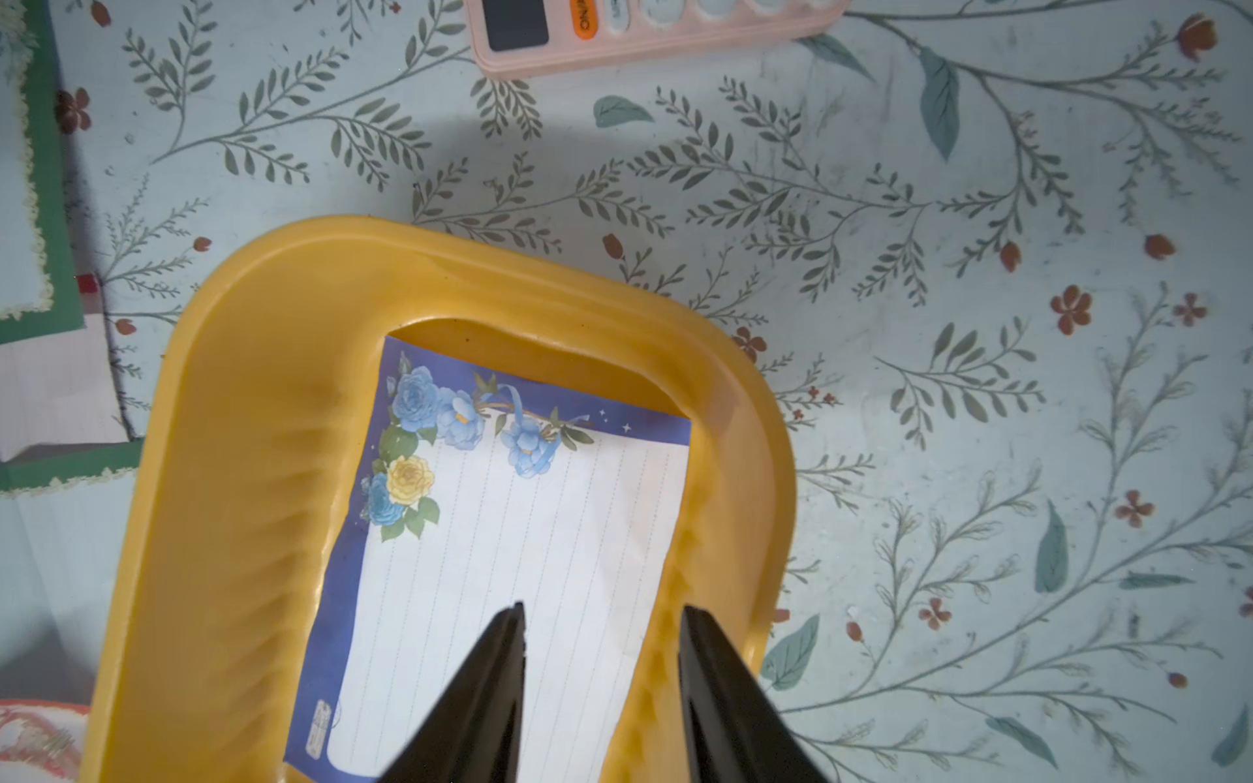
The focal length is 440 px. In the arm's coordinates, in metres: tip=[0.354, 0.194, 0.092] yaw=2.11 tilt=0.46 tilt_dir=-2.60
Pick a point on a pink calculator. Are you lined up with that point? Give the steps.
Pink calculator: at (532, 36)
Where the gripper would land: (612, 528)
Offset right in the image ≈ -0.028 m
Offset up in the image ≈ 0.165 m
Image right, in the arm's axes = (cos(yaw), sin(yaw)) = (cos(2.11), sin(2.11)) = (-0.513, 0.858)
Image up, in the arm's axes = (-sin(yaw), cos(yaw)) = (-0.858, -0.513)
Move = offset right × image right + offset up × image up = -0.028 × (-0.513, 0.858) + 0.165 × (-0.858, -0.513) = (-0.127, -0.109) m
Goal = tip + move = (0.354, 0.194) + (-0.127, -0.109) = (0.227, 0.085) m
Distance to move = √((-0.127)² + (-0.109)²) = 0.167 m
Lined up (within 0.02 m)? 0.167 ≥ 0.02, so no
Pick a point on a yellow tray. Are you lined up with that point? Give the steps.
Yellow tray: at (271, 357)
Where the gripper would land: (612, 528)
Offset right in the image ≈ -0.103 m
Offset up in the image ≈ 0.058 m
Image right, in the arm's axes = (cos(yaw), sin(yaw)) = (cos(2.11), sin(2.11)) = (-0.513, 0.858)
Image up, in the arm's axes = (-sin(yaw), cos(yaw)) = (-0.858, -0.513)
Move = offset right × image right + offset up × image up = -0.103 × (-0.513, 0.858) + 0.058 × (-0.858, -0.513) = (0.003, -0.118) m
Goal = tip + move = (0.354, 0.194) + (0.003, -0.118) = (0.357, 0.076) m
Distance to move = √(0.003² + (-0.118)²) = 0.118 m
Lined up (within 0.02 m)? 0.118 ≥ 0.02, so no
